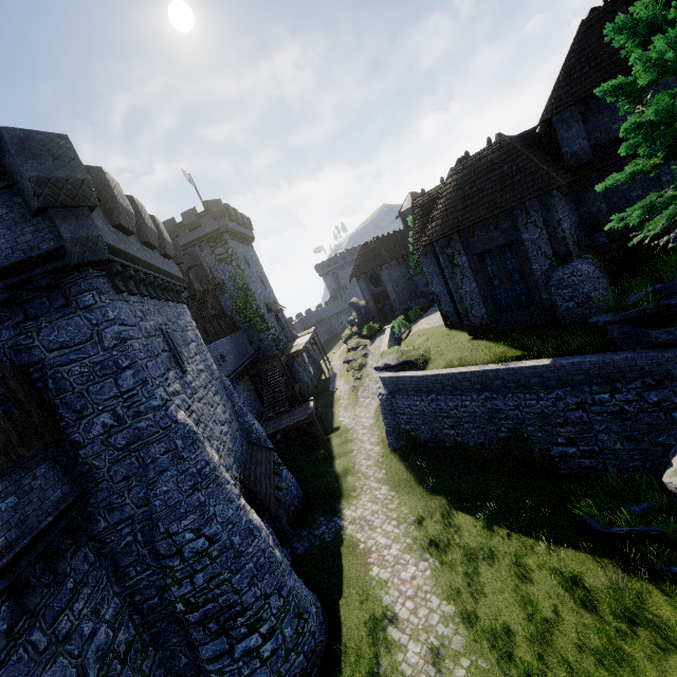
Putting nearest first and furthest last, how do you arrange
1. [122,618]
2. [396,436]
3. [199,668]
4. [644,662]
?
[644,662]
[122,618]
[199,668]
[396,436]

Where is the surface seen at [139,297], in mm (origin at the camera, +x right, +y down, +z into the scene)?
(-6903, -1410, 11719)

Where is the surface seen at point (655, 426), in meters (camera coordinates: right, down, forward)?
(10.02, 2.79, 10.71)

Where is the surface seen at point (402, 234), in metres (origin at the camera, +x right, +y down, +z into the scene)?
(8.40, -13.68, 44.44)

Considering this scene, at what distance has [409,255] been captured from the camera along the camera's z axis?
140ft

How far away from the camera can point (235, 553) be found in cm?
995

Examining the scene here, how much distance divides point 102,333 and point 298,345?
89.9ft

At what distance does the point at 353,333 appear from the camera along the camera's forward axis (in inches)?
1779

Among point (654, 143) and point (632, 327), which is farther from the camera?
point (632, 327)

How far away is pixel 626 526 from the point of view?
33.4ft

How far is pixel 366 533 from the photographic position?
15.4 m

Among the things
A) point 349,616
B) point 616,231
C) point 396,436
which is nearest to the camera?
point 349,616

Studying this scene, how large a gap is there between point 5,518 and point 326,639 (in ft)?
33.4

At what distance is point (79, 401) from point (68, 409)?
1.18 feet

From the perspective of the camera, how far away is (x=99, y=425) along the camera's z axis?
369 inches

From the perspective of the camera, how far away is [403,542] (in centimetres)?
1405

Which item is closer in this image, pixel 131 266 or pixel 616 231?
pixel 131 266

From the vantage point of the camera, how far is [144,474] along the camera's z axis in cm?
969

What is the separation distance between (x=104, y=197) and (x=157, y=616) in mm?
12781

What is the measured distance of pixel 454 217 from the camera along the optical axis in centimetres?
1758

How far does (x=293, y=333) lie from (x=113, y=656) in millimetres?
37650

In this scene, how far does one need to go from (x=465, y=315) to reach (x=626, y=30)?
12.6 metres

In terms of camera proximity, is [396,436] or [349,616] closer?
[349,616]
